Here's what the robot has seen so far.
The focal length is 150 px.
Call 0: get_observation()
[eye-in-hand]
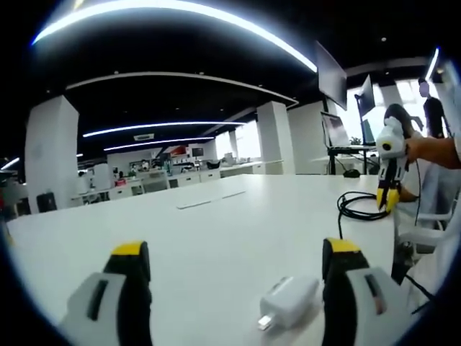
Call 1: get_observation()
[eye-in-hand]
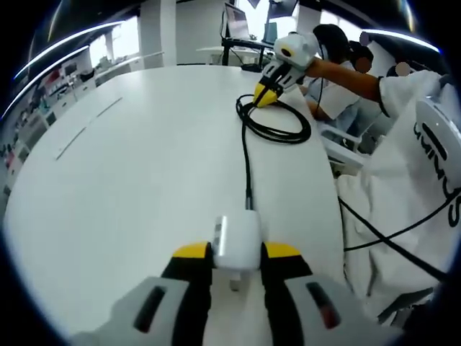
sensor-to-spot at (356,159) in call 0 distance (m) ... 1.38
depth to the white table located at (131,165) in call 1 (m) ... 0.18
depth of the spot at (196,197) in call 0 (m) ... 0.69
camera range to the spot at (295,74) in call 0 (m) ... 3.03
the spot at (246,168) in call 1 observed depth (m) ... 0.19
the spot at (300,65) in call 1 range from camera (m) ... 0.23
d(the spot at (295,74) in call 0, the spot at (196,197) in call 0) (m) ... 3.88
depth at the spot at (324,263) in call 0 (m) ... 0.08
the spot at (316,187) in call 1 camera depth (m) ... 0.18
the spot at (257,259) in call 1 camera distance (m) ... 0.09
